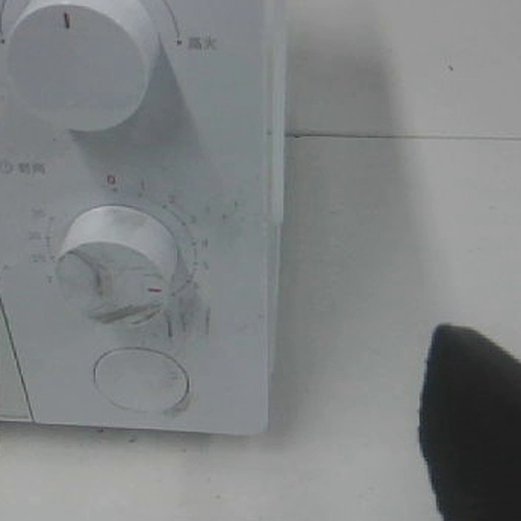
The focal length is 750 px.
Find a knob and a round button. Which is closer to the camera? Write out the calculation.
Knob: at (84, 40), depth ≈ 18.4 cm
Round button: at (138, 379), depth ≈ 28.1 cm
Depths: 18.4 < 28.1
Closer: knob
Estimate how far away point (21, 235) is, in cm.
24.6
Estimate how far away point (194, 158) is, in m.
0.22
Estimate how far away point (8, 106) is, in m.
0.22
